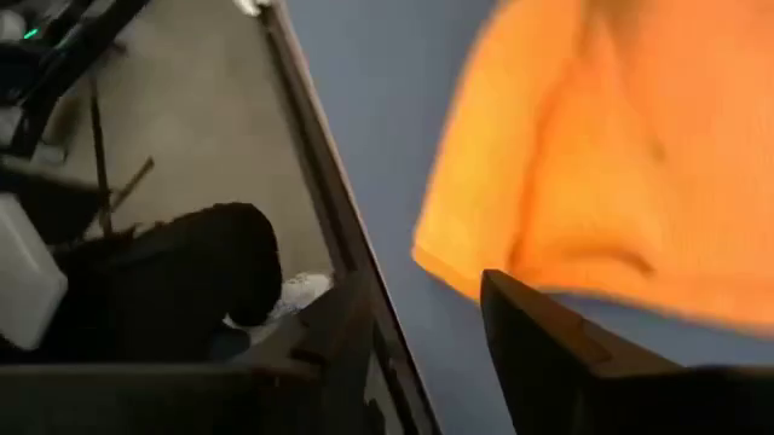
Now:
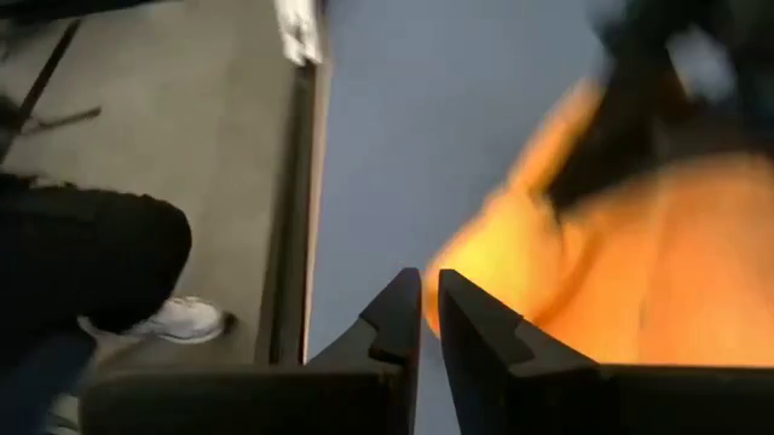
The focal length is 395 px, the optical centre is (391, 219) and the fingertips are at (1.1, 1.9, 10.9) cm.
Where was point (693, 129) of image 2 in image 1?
out of view
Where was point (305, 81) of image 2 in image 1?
[268, 28]
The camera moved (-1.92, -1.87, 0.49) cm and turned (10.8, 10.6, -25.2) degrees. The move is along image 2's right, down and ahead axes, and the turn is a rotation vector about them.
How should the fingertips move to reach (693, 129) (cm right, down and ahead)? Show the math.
Match in image 1: out of view, so can't triangulate
Depth by eye: about 13.9 cm
Right of the camera: about 10.8 cm
Down from the camera: about -3.2 cm
From the fingertips = (right, down, depth) - fingertips = (10.8, -3.2, 13.9) - (1.1, 1.9, 10.9) = (9.7, -5.1, 3.0) cm
Would the fingertips close on that exact spot? no
